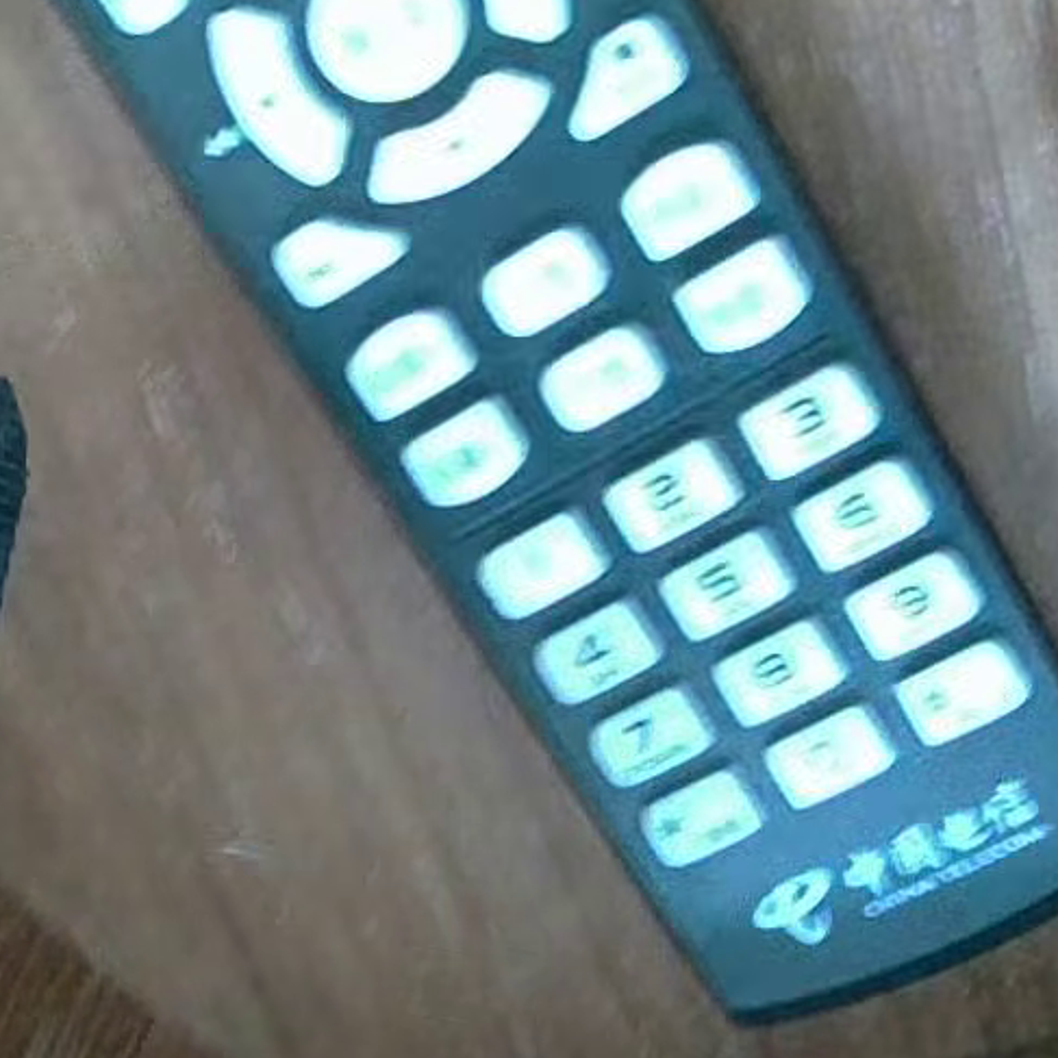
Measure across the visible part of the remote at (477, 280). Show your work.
Actual size ~ 4.7 cm
Opposite edges: (316, 384), (751, 106)
Apparent size = sqrt((751 - 316)**2 + (384 - 106)**2) = 516 px
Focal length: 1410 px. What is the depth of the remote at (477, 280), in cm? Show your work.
Depth = focal length * actual size / apparent size = 1410 * 4.7 / 516 = 12.8 cm
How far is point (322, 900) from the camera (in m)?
0.178
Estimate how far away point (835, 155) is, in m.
0.142
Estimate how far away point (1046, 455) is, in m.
0.151
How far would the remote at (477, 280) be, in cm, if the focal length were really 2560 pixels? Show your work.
Depth = focal length * actual size / apparent size = 2560 * 4.7 / 516 = 23.3 cm
